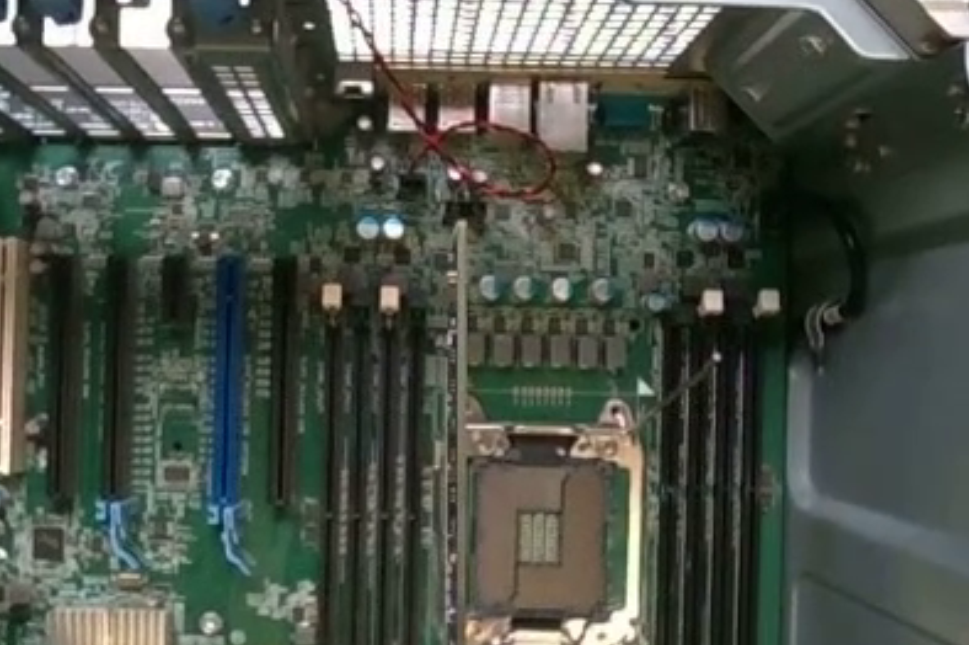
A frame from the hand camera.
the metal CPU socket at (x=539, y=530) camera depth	0.359 meters
